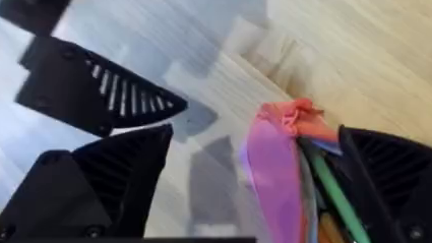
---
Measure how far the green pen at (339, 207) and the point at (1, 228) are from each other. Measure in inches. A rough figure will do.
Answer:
9 in
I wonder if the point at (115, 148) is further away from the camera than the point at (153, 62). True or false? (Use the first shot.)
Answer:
False
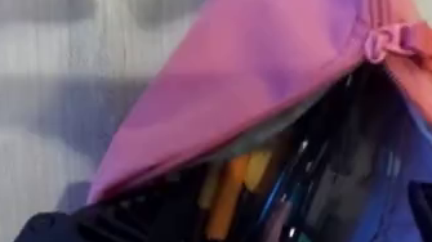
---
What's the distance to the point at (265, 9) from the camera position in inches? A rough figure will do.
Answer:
8 in
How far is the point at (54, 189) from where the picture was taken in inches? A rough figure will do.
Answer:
10 in
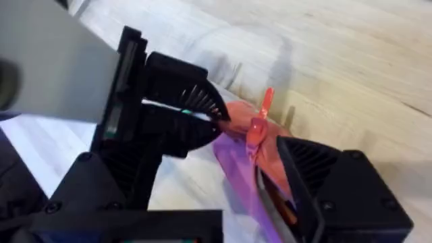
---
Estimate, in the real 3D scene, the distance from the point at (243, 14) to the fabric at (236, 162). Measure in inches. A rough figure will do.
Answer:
9 in
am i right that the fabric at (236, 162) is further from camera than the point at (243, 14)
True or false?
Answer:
False
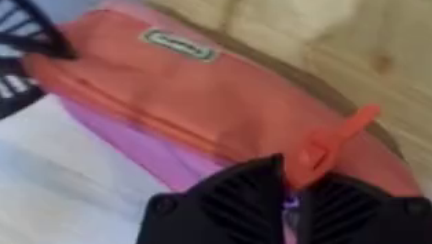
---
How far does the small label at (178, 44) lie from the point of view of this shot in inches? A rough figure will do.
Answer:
10 in
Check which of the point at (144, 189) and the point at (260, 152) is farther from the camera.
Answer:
The point at (144, 189)
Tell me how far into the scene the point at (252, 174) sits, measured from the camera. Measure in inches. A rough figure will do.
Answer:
7 in
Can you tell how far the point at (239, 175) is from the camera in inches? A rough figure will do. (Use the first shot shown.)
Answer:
14 in
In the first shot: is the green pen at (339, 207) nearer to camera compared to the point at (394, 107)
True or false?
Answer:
True
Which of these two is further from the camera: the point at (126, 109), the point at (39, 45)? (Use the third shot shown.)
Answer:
The point at (126, 109)
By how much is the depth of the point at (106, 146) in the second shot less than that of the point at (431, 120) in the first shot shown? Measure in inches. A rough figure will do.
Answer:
3 in
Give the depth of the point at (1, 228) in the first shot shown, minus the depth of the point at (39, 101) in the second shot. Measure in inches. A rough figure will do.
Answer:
-5 in
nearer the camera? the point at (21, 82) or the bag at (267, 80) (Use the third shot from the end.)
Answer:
The bag at (267, 80)
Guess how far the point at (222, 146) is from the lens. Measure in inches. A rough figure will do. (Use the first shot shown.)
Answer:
14 in
